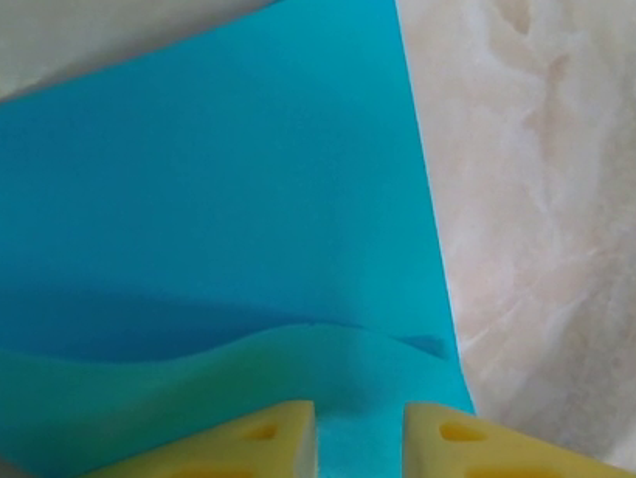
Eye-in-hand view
**Determine whether the spot at 360,253 is positioned farther from the camera than the paper at 179,187.
Options: No | Yes**
Yes

**Determine whether the spot at 494,317 is positioned farther from the camera than the spot at 579,252.
Options: No | Yes**
No

**Determine whether the spot at 374,148 is positioned farther from the camera than the spot at 602,306.
Options: No | Yes**
No

**Tell me the distance between the paper at 179,187 and the spot at 44,402.
Options: 3.8 centimeters | 2.7 centimeters**
2.7 centimeters

**Does the gap between the lens and the spot at 279,67 exceed 11 centimeters?
Options: Yes | No**
No

**What's the depth to the spot at 44,402?
Options: 14.2 centimeters | 6.8 centimeters**
6.8 centimeters

